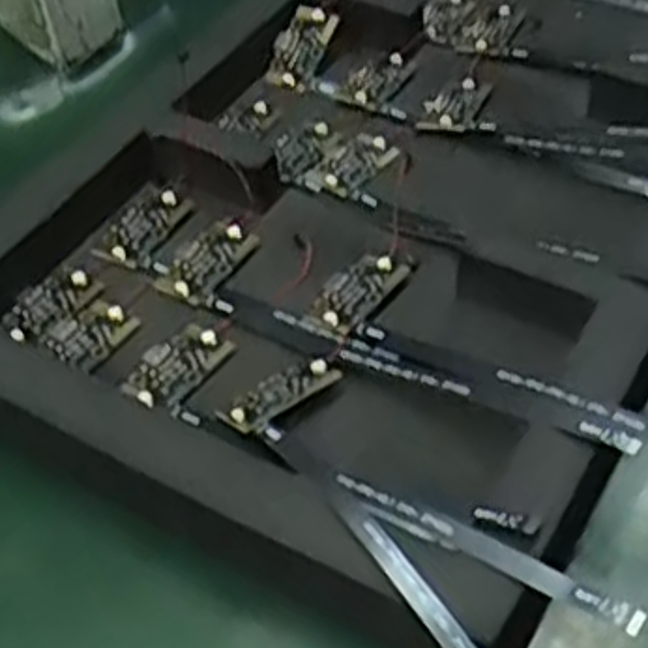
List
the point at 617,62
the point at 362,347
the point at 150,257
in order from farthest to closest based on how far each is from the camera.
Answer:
the point at 617,62 > the point at 150,257 > the point at 362,347

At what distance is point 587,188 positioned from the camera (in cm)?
40.2

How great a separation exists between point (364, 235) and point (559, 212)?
0.07 meters

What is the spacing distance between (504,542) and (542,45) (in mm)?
258

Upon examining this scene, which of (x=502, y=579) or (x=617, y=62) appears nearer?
(x=502, y=579)

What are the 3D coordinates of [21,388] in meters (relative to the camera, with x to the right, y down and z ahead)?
(-0.088, 0.019, 0.317)

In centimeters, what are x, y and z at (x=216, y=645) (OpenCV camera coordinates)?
(-2.9, 8.6, 28.8)

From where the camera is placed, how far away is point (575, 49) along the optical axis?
451 millimetres

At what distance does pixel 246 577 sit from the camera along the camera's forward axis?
11.72 inches

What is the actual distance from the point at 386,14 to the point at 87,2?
0.13m

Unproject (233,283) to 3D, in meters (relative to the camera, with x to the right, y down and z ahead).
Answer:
(-0.031, -0.014, 0.375)

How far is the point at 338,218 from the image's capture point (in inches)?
15.46

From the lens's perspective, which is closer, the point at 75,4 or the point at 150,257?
the point at 150,257

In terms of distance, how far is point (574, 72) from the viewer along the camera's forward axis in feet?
1.45

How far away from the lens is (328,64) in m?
0.45

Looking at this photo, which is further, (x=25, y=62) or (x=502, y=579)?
(x=25, y=62)

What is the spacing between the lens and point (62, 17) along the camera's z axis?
452 millimetres

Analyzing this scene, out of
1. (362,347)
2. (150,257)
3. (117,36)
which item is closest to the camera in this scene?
(362,347)

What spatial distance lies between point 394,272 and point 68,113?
0.16m

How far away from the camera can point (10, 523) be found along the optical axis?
0.33 m

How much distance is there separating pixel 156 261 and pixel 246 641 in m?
0.15

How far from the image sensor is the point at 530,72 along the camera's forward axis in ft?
1.46

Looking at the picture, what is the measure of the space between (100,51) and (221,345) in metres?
0.18
